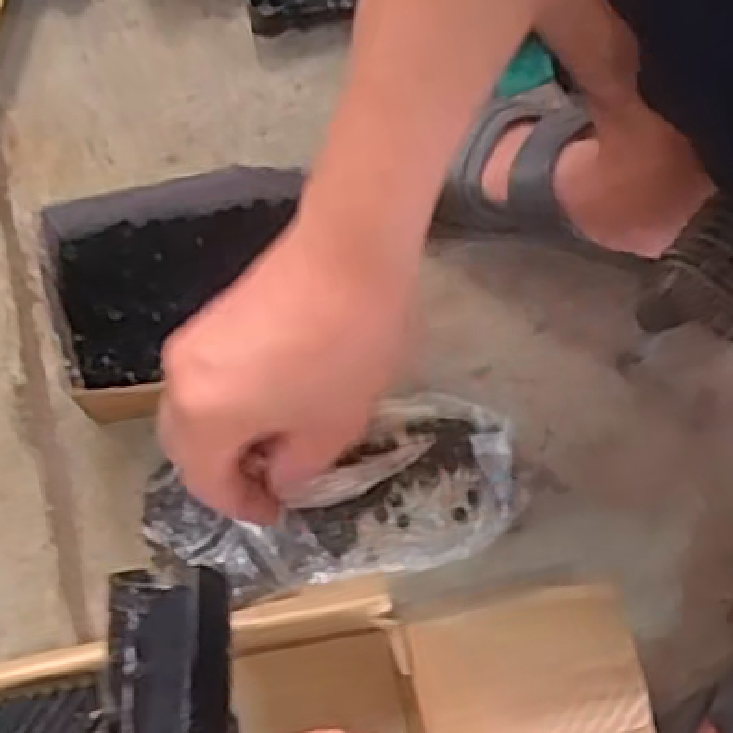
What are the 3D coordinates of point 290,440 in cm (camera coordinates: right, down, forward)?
(-3.0, 3.0, 41.1)

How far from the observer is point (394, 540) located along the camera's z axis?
725 millimetres

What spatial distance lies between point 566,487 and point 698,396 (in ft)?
0.399

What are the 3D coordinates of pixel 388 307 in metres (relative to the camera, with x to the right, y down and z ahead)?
(0.009, -0.023, 0.393)

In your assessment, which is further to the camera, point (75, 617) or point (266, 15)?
point (266, 15)

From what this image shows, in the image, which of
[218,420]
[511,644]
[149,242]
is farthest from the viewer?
[149,242]

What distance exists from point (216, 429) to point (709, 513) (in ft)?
1.551

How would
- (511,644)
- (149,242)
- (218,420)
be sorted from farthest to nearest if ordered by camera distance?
(149,242)
(511,644)
(218,420)

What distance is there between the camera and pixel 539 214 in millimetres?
744

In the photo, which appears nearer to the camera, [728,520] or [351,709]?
[351,709]

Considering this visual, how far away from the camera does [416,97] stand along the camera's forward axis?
0.365 metres

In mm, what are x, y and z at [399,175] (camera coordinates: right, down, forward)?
(12, -70, 377)

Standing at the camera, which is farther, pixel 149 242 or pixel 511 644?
pixel 149 242

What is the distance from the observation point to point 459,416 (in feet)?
2.420

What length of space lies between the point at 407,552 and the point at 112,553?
0.664 feet

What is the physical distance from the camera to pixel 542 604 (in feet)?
1.927

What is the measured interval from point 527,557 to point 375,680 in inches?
5.35

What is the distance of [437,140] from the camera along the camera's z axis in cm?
37.3

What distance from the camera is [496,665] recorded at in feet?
1.895

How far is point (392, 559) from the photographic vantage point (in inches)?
28.04

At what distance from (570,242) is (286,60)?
262 millimetres

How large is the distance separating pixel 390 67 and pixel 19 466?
0.490 m

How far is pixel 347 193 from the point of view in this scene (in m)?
0.377
